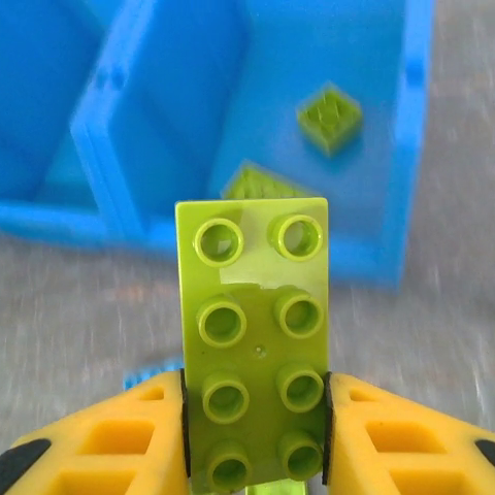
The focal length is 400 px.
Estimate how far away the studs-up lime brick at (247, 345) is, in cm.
8.3
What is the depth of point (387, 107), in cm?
28.3
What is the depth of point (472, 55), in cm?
28.9
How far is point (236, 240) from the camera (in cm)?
7.9
